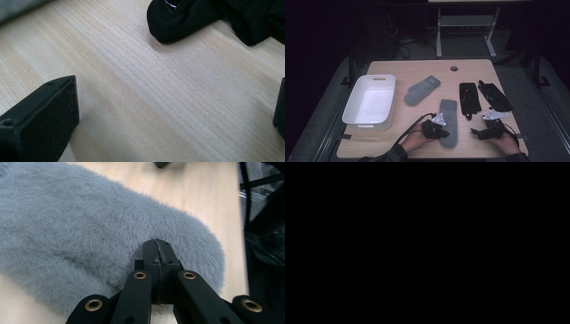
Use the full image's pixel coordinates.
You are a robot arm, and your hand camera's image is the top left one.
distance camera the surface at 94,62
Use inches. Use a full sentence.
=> The surface at 94,62 appears at a camera distance of 4.5 inches.
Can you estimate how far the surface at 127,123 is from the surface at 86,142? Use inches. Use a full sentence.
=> The estimated distance from the surface at 127,123 to the surface at 86,142 is 0.8 inches.
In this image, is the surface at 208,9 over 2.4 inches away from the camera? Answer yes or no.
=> Yes.
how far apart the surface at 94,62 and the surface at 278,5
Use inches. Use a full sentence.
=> The Euclidean distance from the surface at 94,62 to the surface at 278,5 measures 4.0 inches.
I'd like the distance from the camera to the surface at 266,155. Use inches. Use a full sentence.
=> In this image, the depth of the surface at 266,155 is roughly 3.6 inches.
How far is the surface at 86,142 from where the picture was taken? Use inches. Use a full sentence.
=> Looking through the camera, the surface at 86,142 is about 3.9 inches away.
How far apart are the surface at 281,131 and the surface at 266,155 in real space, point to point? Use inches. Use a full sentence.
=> A straight line from the surface at 281,131 to the surface at 266,155 would be 0.5 inches long.
